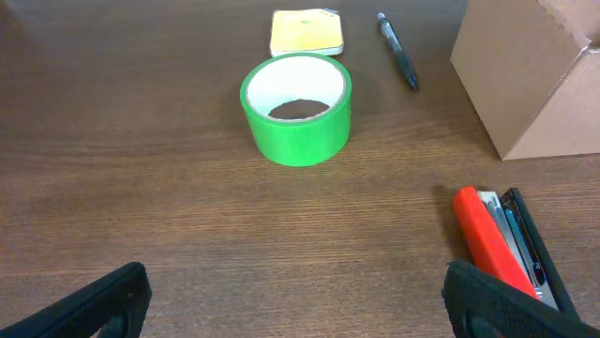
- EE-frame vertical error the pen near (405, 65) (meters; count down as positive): -0.03
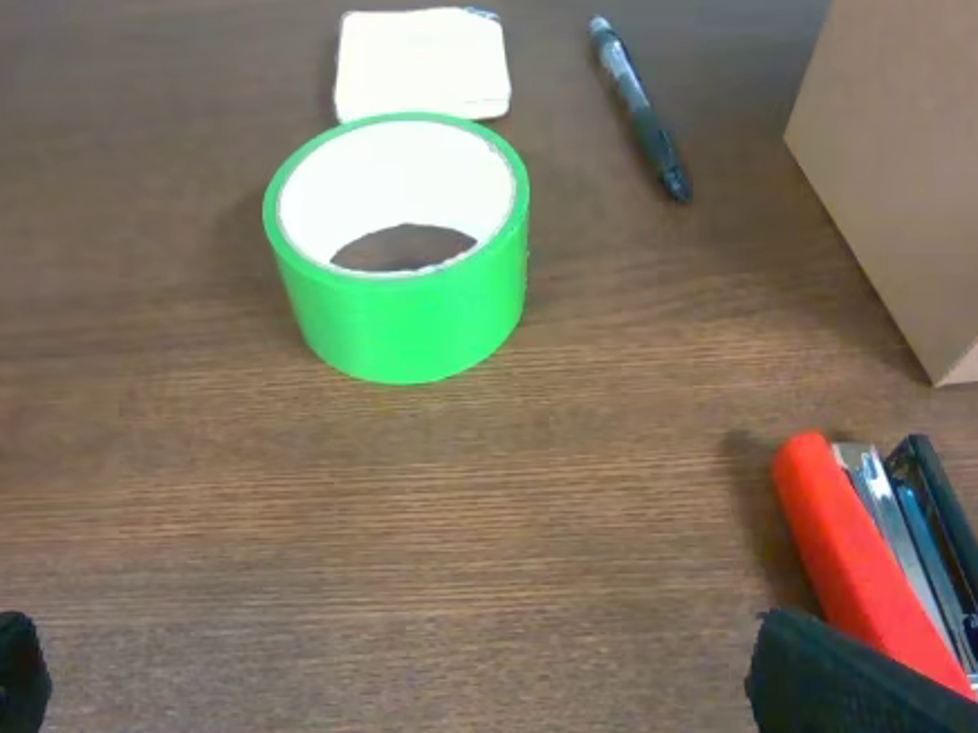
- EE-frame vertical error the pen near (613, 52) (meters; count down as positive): -0.07
